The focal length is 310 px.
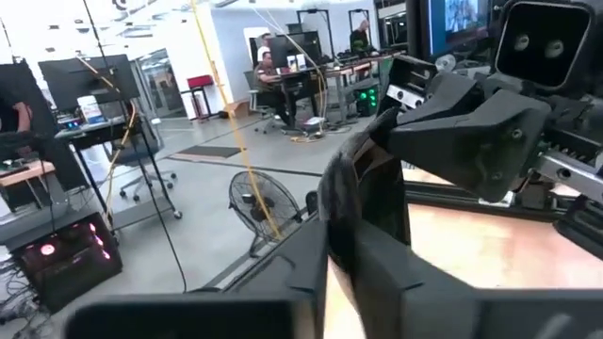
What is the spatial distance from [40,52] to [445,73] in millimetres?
5495

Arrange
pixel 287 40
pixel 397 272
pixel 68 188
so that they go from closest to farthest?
pixel 397 272, pixel 68 188, pixel 287 40

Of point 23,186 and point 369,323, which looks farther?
point 23,186

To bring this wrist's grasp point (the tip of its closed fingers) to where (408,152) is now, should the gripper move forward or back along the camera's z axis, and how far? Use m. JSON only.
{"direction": "forward", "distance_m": 0.047}

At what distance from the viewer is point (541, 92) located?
18.2 centimetres

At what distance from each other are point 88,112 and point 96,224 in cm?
93.9

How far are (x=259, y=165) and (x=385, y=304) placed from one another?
401.2cm

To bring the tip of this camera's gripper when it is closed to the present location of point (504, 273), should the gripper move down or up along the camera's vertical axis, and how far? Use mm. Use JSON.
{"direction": "down", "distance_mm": 127}

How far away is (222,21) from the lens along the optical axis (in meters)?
5.921

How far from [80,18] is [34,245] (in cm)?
399.0

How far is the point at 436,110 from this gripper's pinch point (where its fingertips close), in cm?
10.6

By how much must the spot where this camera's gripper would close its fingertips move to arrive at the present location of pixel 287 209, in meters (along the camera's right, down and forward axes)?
(-0.105, 0.200, 1.706)

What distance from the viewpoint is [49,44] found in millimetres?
4117

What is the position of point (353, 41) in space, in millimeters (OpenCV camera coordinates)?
(937, -2452, 5700)

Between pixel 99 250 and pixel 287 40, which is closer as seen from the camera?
pixel 99 250

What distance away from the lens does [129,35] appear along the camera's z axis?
17.538 ft

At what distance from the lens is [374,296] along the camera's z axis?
0.079m

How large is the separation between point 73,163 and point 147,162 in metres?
0.968

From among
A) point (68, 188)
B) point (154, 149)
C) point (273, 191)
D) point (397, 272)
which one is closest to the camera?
point (397, 272)

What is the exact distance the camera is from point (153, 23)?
5598mm

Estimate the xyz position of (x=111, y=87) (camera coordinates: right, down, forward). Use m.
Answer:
(-1.587, -0.706, 2.496)

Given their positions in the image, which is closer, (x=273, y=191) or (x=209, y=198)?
(x=273, y=191)

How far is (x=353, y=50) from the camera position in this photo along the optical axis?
225.40 inches

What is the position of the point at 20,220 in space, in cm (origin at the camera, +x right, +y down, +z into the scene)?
(-178.8, 30.4, 190.3)

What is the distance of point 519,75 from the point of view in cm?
18.8

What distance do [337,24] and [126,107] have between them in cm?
443.3

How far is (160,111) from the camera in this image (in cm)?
587.8
